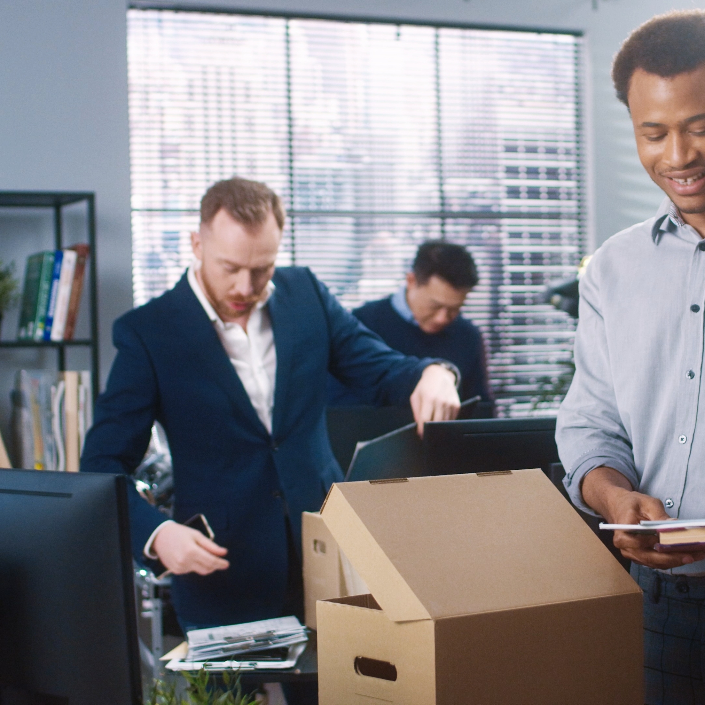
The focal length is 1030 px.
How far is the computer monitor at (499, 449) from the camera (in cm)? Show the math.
Edges: (424, 449), (555, 441)
True span ≈ 24.6 cm
Span in pixels = √((555 − 424)² + (449 − 441)²) = 131 px
Distance = focal length × true span / span in pixels = 1030 × 24.6 / 131 = 193.4 cm
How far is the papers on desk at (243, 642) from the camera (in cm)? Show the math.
Edges: (161, 659), (307, 641)
True span ≈ 28.1 cm
Span in pixels = √((307 − 161)² + (659 − 641)²) = 147 px
Distance = focal length × true span / span in pixels = 1030 × 28.1 / 147 = 196.9 cm
